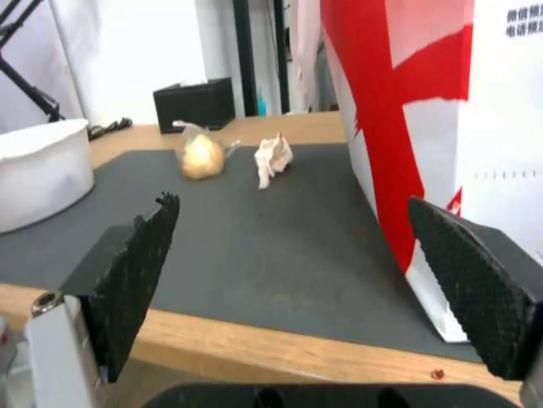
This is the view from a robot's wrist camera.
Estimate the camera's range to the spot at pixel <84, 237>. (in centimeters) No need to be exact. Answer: Approximately 41 cm.
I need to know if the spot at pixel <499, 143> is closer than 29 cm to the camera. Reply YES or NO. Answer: YES.
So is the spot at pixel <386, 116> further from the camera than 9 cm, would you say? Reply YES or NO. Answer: YES.
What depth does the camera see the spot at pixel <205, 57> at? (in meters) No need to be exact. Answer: Approximately 0.88 m.
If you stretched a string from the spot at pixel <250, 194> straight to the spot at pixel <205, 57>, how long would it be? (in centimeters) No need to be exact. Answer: Approximately 58 cm.
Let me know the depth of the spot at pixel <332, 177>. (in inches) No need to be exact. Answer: Approximately 18 in.
